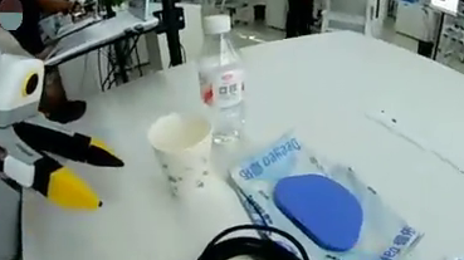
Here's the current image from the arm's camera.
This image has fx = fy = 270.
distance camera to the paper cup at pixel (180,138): 29.7 cm.
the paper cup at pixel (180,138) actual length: 9.1 cm.
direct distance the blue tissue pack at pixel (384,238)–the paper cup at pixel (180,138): 24.7 cm.
